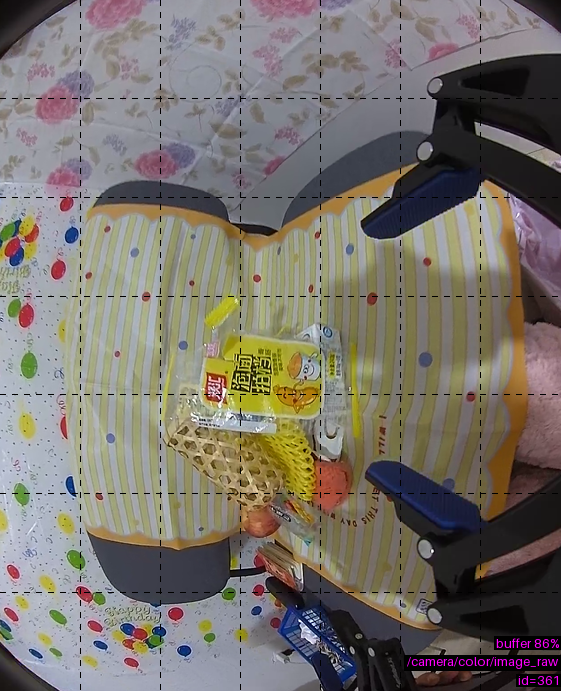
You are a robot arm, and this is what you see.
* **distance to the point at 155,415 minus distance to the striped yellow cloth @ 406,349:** 4 inches
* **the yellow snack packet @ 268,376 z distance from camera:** 11 inches
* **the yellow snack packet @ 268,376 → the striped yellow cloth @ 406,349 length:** 6 inches
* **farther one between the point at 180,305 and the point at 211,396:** the point at 180,305
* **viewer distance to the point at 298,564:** 14 inches
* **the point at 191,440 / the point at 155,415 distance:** 5 inches
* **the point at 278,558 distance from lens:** 15 inches
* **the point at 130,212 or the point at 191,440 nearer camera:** the point at 191,440
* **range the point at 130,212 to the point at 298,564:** 26 inches
